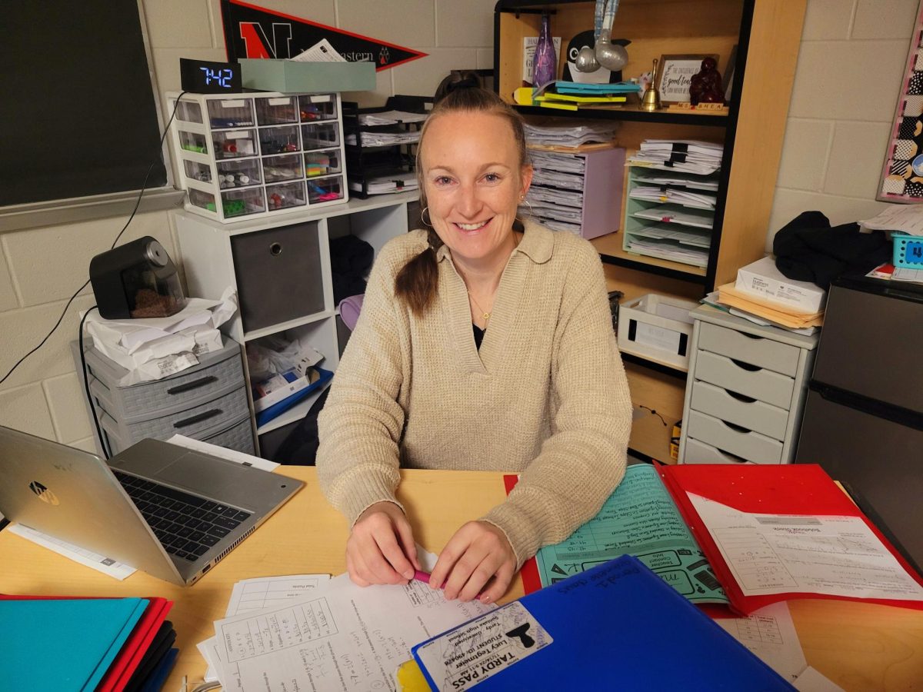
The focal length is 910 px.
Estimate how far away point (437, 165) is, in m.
1.383
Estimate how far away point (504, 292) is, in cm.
143.3
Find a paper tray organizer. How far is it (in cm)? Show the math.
Location: (379, 155)
Edges: (351, 193), (409, 96)
Size in pixels = sqrt((409 - 351)^2 + (193 - 96)^2) = 113 px
Actual size: about 27.3 cm
Depth = focal length * actual size / size in pixels = 910 * 27.3 / 113 = 219.8 cm
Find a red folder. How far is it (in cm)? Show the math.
Location: (531, 562)
Edges: (508, 474), (534, 590)
Size in pixels = sqrt((534 - 508)^2 + (590 - 474)^2) = 119 px
Actual size: about 14.9 cm
Depth = focal length * actual size / size in pixels = 910 * 14.9 / 119 = 113.9 cm
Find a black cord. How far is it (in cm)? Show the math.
Location: (87, 387)
Edges: (83, 314), (105, 458)
Size in pixels = sqrt((105 - 83)^2 + (458 - 314)^2) = 146 px
Actual size: about 30.7 cm
Depth = focal length * actual size / size in pixels = 910 * 30.7 / 146 = 191.3 cm
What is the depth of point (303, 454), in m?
2.006
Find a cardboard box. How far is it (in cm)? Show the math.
Location: (305, 75)
Edges: (240, 73), (374, 78)
Size in pixels = sqrt((374 - 240)^2 + (78 - 73)^2) = 134 px
Actual size: about 28.6 cm
Depth = focal length * actual size / size in pixels = 910 * 28.6 / 134 = 194.2 cm
